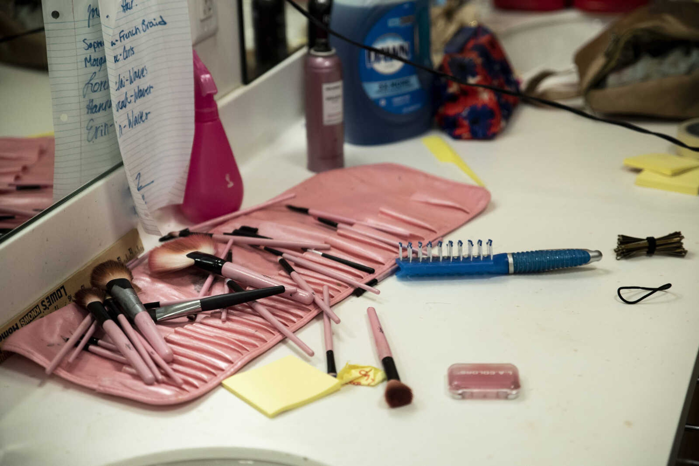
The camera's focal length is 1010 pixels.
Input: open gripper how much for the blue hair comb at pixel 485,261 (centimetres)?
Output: Maybe 3.3 cm.
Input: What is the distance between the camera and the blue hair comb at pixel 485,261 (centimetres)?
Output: I'd say 100.5 cm.
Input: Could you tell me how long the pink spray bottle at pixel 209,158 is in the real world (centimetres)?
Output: I'd say 18.0 cm.
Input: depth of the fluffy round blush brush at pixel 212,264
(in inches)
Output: The camera is 38.8 in from the fluffy round blush brush at pixel 212,264.
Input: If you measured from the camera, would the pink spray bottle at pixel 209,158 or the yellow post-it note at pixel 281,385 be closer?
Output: Going with the yellow post-it note.
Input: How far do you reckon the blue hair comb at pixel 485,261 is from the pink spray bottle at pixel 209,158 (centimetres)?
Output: Close to 31.8 cm.
